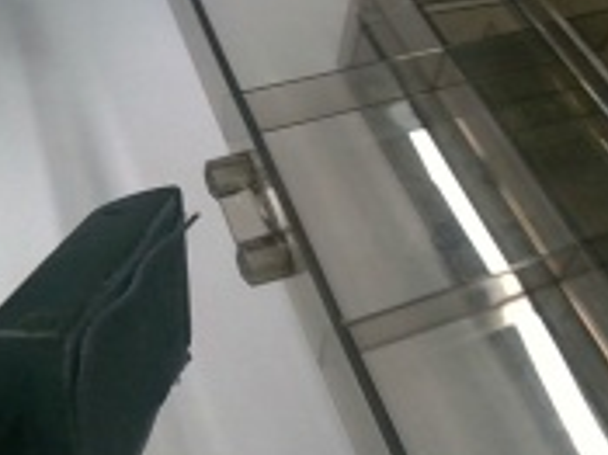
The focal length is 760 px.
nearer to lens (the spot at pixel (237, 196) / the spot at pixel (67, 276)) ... The spot at pixel (67, 276).
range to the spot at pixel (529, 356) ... 257 mm.
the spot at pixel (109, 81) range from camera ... 312 mm.
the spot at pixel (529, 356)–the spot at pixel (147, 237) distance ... 201 mm.
